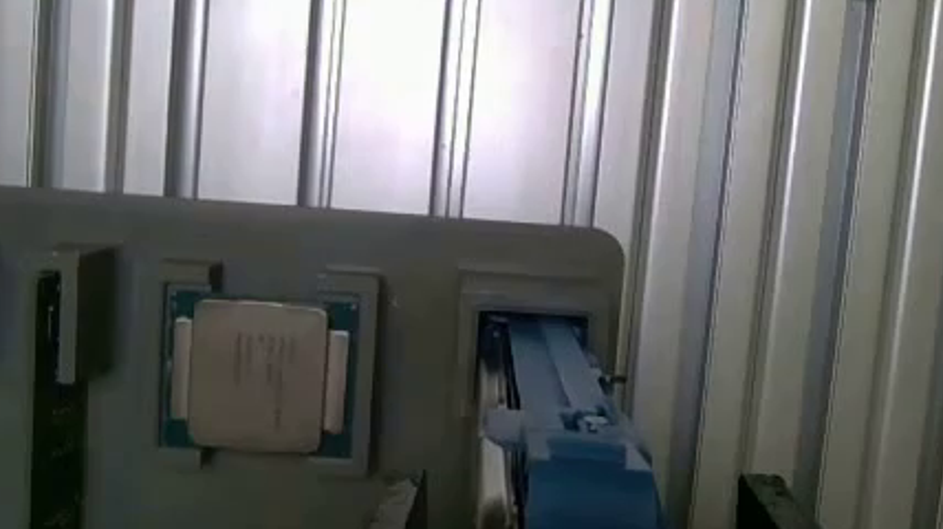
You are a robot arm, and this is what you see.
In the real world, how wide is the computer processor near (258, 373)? 53mm
